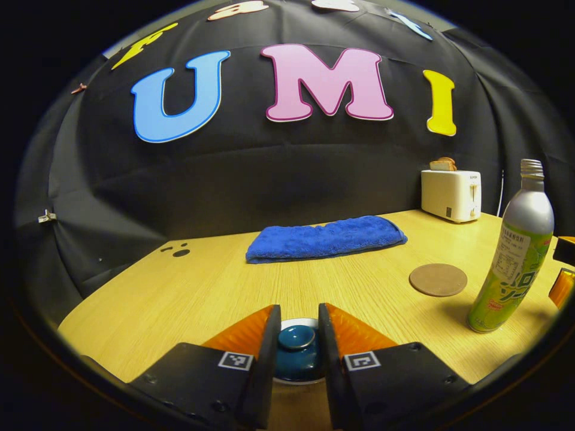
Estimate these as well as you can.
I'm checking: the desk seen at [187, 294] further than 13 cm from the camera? yep
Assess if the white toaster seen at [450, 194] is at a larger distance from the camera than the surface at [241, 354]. yep
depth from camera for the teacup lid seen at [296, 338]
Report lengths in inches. approx. 4.2 in
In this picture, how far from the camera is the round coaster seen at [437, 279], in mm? approx. 210 mm
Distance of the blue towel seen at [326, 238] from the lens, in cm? approx. 42.1 cm
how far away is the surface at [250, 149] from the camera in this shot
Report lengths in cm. approx. 47.8 cm
